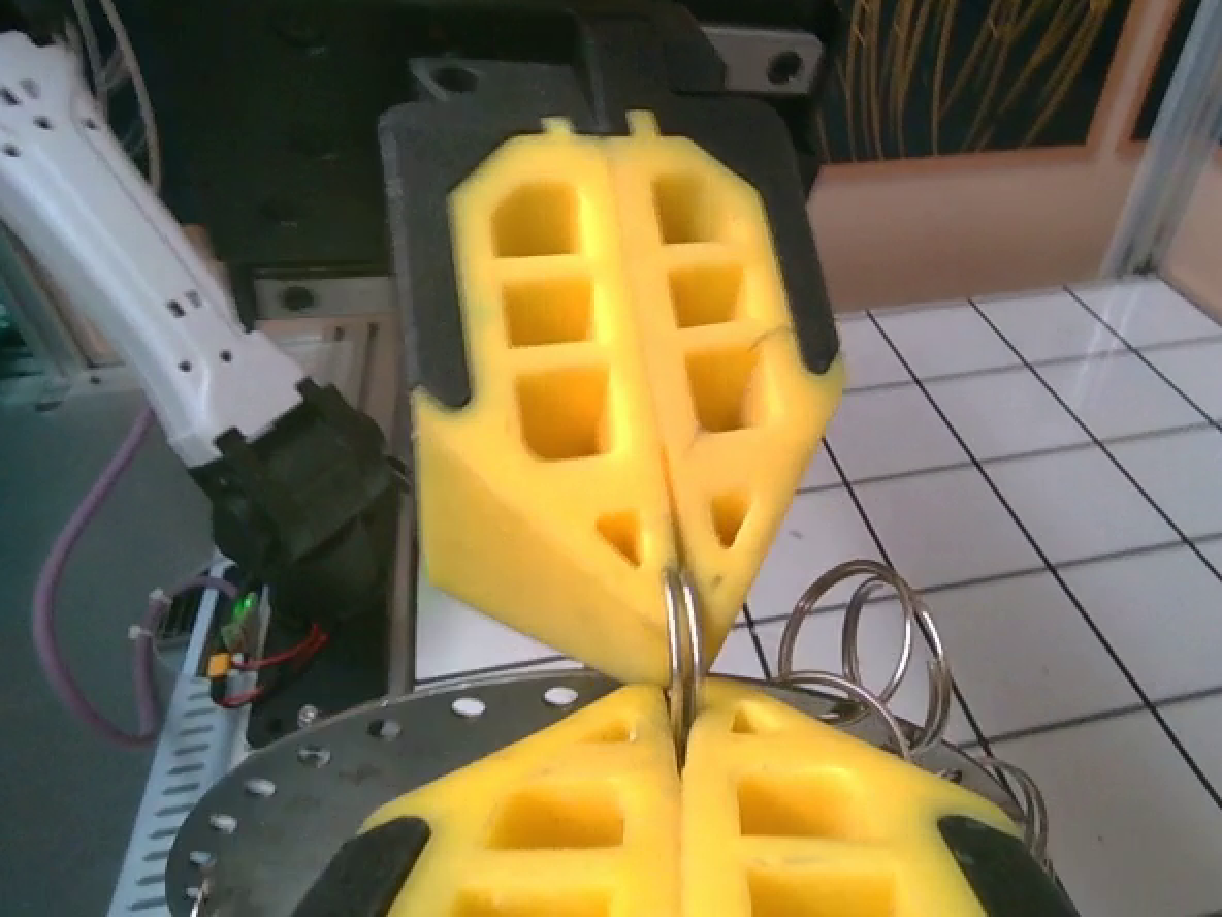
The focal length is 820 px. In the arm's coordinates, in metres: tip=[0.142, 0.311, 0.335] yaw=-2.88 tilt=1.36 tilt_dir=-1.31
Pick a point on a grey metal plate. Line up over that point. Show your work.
Grey metal plate: pixel (273, 823)
Spot straight below the gripper: (678, 731)
Error right in the picture: about -0.064 m
Error up in the picture: about 0.011 m (measured in the arm's xy plane; from this camera angle, the point appears below the landing spot)
Picture right, in the arm's axes = (cos(yaw), sin(yaw)) = (cos(-2.88), sin(-2.88)) = (-0.966, -0.259)
Picture up, in the arm's axes = (-sin(yaw), cos(yaw)) = (0.259, -0.966)
Move = error right * picture right + error up * picture up = -0.064 * (-0.966, -0.259) + 0.011 * (0.259, -0.966) = (0.065, 0.006) m
Target = tip + move = (0.142, 0.311) + (0.065, 0.006) = (0.207, 0.317) m
Distance to move = sqrt(0.065^2 + 0.006^2) = 0.065 m
Lined up to begin with (within 0.02 m)? 0.065 >= 0.02, so no
